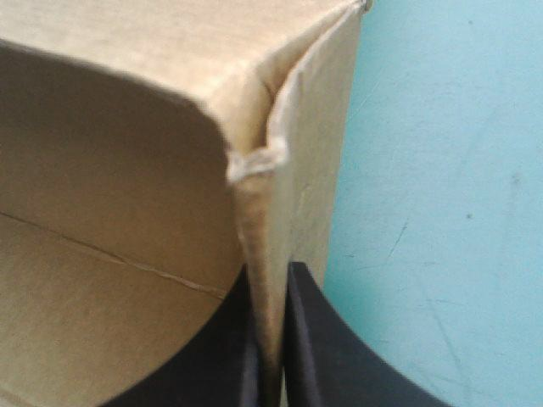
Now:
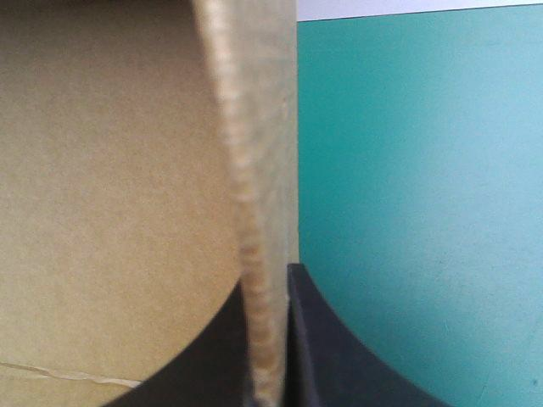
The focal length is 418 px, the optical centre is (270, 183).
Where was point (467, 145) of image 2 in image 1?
out of view
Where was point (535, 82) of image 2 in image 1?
out of view
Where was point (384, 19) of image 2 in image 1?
out of view
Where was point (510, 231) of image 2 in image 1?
[422, 49]
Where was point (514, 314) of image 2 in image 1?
[425, 131]
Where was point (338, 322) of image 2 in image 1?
on the gripper
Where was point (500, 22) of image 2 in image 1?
out of view
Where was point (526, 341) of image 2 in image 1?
[439, 159]
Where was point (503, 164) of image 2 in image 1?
out of view
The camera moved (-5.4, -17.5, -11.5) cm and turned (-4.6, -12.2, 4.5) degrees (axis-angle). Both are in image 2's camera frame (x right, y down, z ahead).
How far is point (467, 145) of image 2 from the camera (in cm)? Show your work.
In image 1: out of view, so can't triangulate
Depth by eye ≈ 43.0 cm
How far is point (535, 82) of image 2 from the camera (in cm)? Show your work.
In image 1: out of view, so can't triangulate
Depth by eye ≈ 42.0 cm
